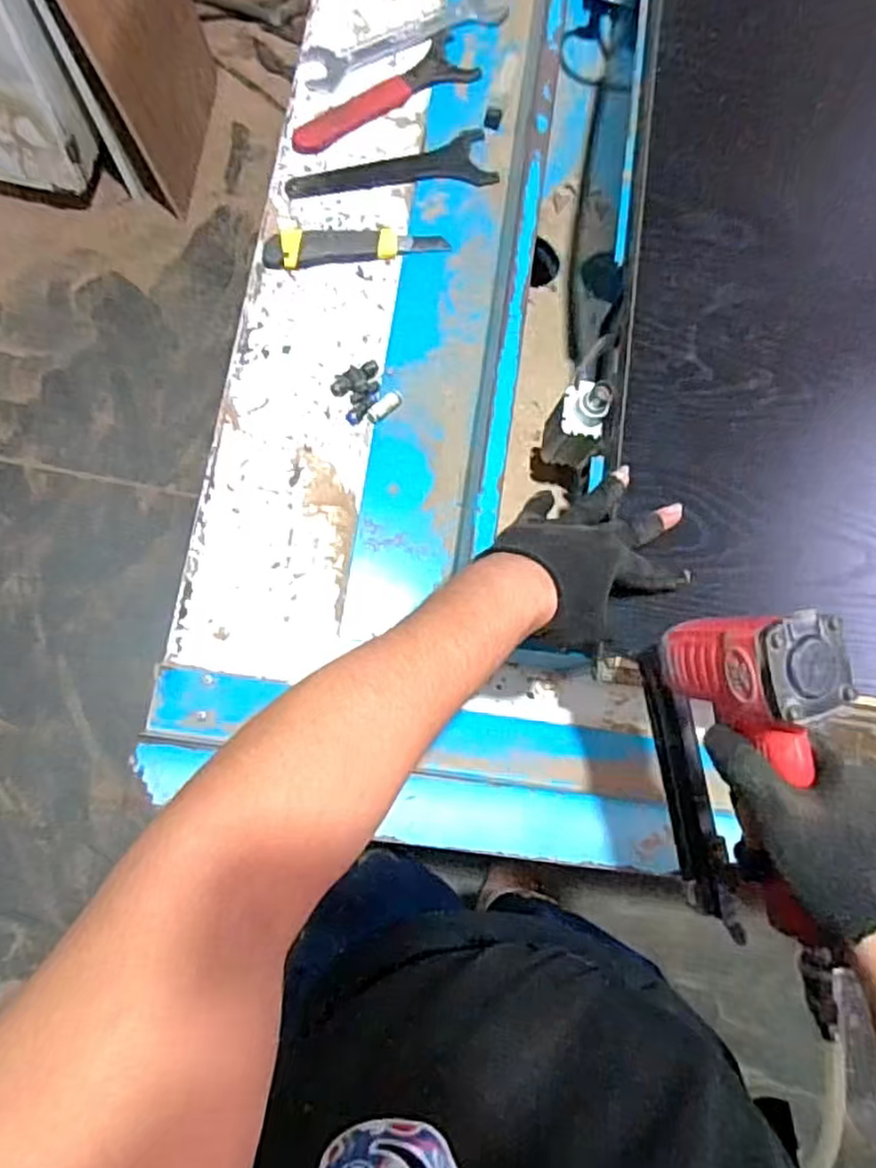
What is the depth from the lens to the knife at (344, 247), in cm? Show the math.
Edge pixels: (261, 249), (449, 249)
Physical span parallel to the image plane ≈ 20.5 cm
Span in pixels = 449 − 261 = 188 px
Focal length ≈ 710 px
Depth = focal length × physical span ÷ span in pixels = 710 × 20.5 ÷ 188 = 77.4 cm
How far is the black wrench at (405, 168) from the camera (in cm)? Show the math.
Edge pixels: (283, 188), (499, 175)
Physical span parallel to the image plane ≈ 24.6 cm
Span in pixels = √((499 − 283)² + (188 − 175)²) = 216 px
Depth = focal length × physical span ÷ span in pixels = 710 × 24.6 ÷ 216 = 80.9 cm
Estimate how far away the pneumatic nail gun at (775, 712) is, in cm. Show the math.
Edge pixels: (742, 616), (826, 1039)
Physical span parallel to the image plane ≈ 27.3 cm
Span in pixels = √((826 − 742)² + (1039 − 616)²) = 431 px
Depth = focal length × physical span ÷ span in pixels = 710 × 27.3 ÷ 431 = 45.0 cm
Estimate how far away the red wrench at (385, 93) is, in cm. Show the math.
Edge pixels: (294, 151), (474, 68)
Physical span parallel to the image plane ≈ 23.0 cm
Span in pixels = √((474 − 294)² + (151 − 68)²) = 198 px
Depth = focal length × physical span ÷ span in pixels = 710 × 23.0 ÷ 198 = 82.5 cm
